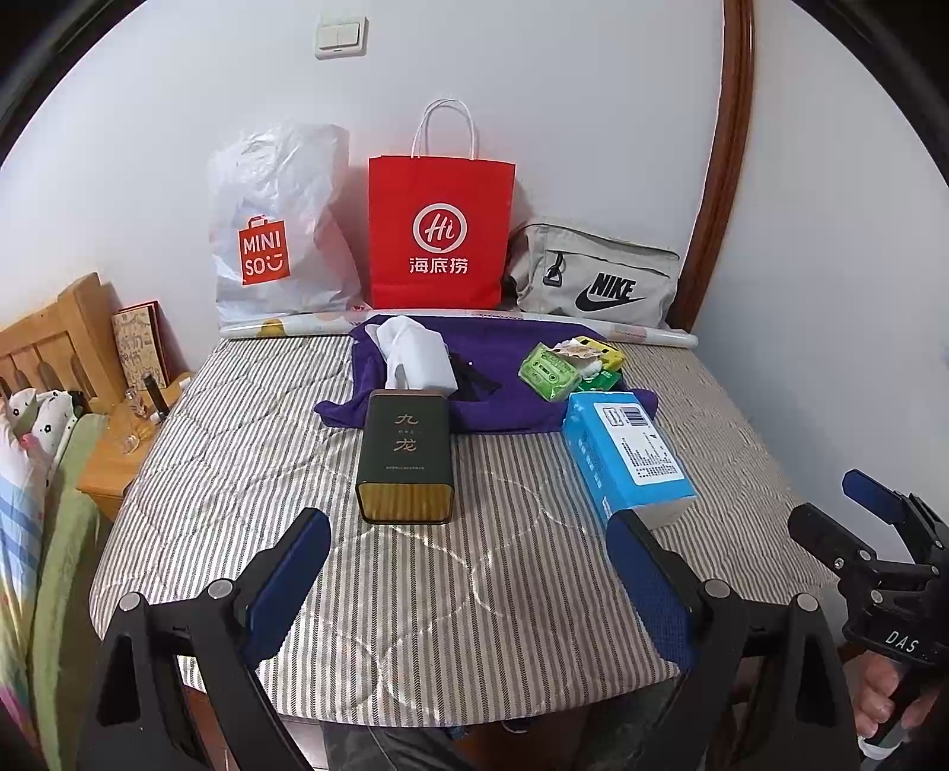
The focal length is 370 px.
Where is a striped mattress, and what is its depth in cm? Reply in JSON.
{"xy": [492, 614], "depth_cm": 26.3}
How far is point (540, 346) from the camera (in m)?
0.475
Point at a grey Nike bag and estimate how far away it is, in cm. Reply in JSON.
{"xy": [564, 268], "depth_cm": 58.6}
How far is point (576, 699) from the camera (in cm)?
20.8
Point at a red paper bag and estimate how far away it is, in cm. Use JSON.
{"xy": [439, 215], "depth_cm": 51.2}
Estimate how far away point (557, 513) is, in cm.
34.1
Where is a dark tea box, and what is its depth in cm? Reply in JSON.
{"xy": [403, 477], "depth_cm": 28.2}
